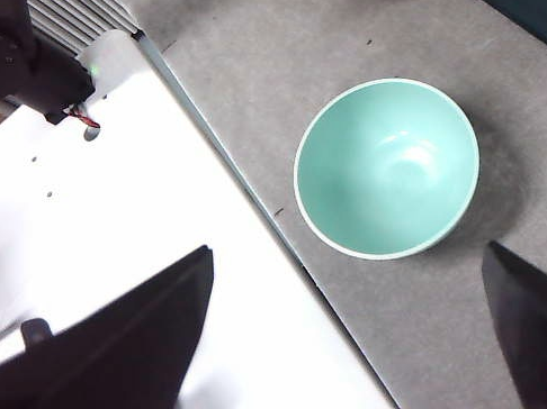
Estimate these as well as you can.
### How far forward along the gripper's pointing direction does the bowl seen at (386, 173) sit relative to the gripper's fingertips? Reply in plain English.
Around 23.3 centimeters to go.

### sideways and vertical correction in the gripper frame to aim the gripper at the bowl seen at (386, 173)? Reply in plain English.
Move the gripper 2.8 centimeters right and 8.7 centimeters down.

